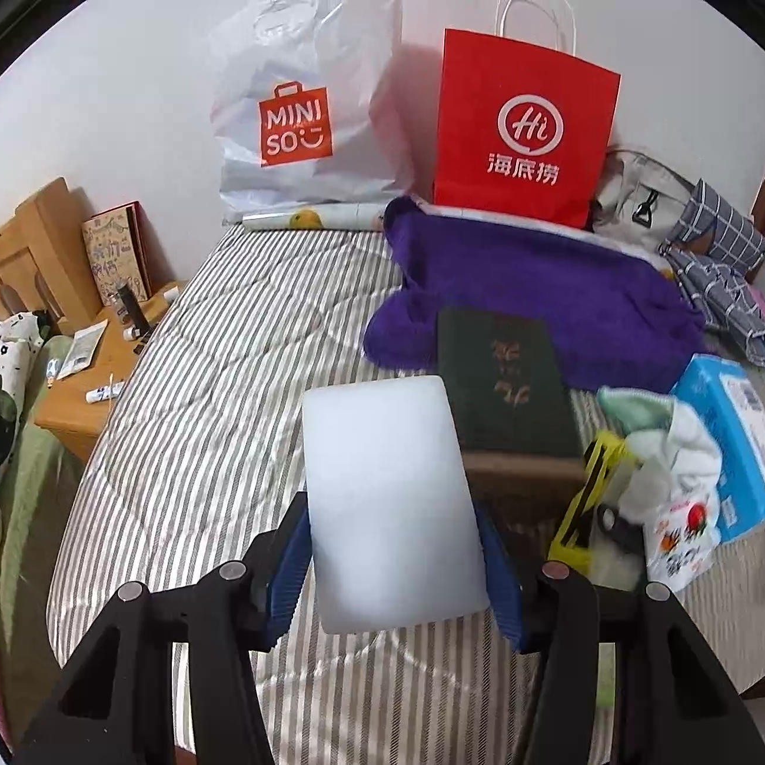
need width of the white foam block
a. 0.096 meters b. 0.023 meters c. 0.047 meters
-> c.
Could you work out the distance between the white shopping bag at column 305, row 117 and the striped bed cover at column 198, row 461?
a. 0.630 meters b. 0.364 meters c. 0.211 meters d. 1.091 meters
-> b.
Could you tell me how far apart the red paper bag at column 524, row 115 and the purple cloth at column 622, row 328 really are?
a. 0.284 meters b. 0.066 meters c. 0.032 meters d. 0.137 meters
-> a.
